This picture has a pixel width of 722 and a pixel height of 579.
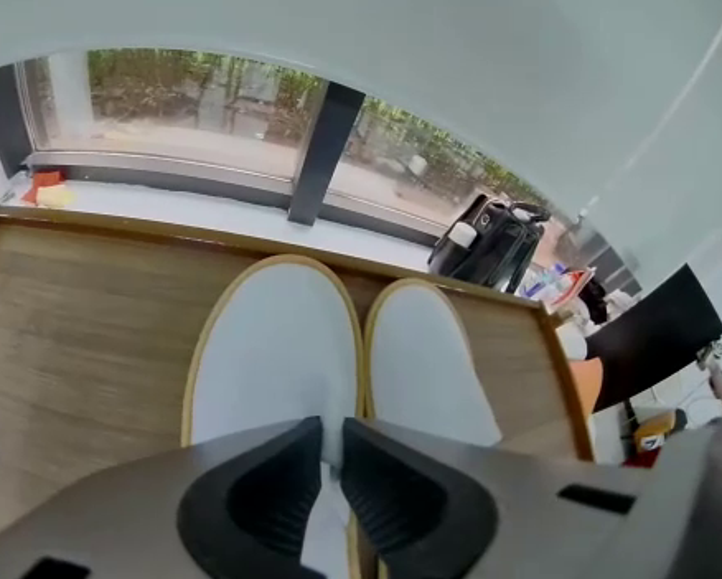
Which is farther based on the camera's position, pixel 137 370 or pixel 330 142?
pixel 330 142

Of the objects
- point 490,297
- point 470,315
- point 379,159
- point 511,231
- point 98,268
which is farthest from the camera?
point 379,159

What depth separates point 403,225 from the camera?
79.8 cm

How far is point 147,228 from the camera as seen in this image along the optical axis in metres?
0.143

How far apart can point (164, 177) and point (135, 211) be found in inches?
4.92

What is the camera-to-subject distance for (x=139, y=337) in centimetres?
11.6

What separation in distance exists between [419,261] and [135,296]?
767 millimetres

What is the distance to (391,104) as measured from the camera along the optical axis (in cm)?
41.5

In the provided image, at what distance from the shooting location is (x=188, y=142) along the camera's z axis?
1.854 feet

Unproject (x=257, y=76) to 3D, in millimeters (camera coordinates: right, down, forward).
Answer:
(-240, -540, 484)

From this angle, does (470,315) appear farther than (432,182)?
No

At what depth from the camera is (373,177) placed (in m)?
0.822

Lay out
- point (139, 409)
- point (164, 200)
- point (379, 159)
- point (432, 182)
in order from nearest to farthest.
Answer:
point (139, 409), point (164, 200), point (379, 159), point (432, 182)

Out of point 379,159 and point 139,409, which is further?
point 379,159

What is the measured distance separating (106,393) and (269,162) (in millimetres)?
727

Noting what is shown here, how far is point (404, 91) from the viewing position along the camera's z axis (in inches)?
15.51

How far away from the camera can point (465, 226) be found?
679mm

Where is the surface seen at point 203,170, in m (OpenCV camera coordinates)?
(-0.416, -0.329, 0.560)

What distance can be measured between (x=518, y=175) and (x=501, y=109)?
19.3 centimetres

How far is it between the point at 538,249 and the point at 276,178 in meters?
1.416

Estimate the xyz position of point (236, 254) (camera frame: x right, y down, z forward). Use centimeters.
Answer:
(-9.5, -2.7, 17.6)

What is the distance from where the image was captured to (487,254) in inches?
26.23

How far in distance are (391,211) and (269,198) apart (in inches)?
15.41
